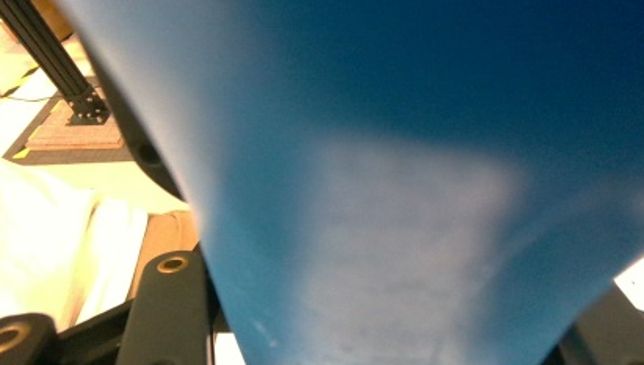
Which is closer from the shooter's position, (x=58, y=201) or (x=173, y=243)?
(x=58, y=201)

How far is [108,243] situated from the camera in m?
0.352

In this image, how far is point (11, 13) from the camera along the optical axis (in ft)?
3.621

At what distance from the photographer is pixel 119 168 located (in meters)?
1.235

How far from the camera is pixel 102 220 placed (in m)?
0.364

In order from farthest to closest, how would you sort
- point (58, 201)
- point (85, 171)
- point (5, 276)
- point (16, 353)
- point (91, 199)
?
1. point (85, 171)
2. point (91, 199)
3. point (58, 201)
4. point (5, 276)
5. point (16, 353)

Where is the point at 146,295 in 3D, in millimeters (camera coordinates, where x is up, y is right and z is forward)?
(-23, -36, 70)

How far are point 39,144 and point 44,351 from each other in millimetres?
1654

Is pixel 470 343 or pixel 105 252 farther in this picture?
pixel 105 252

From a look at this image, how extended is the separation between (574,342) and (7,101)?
2122 millimetres

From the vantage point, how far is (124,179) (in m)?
1.201

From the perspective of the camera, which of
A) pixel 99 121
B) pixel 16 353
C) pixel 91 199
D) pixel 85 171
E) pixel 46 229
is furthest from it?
pixel 99 121

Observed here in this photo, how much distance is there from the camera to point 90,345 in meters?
0.070

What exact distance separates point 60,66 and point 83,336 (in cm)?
156.6

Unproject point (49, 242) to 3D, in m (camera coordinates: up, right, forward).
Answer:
(-0.053, -0.242, 0.299)

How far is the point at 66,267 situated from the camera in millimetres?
300

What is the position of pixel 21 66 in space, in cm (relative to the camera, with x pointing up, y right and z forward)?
(59.5, -154.4, 172.8)

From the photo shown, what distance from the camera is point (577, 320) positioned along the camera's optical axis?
0.062 meters

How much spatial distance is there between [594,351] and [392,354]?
0.034 metres

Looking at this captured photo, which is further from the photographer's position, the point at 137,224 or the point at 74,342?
the point at 137,224

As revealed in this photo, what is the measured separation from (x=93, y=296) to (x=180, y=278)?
316 millimetres

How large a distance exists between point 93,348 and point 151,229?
35.3cm

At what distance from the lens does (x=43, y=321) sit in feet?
0.214
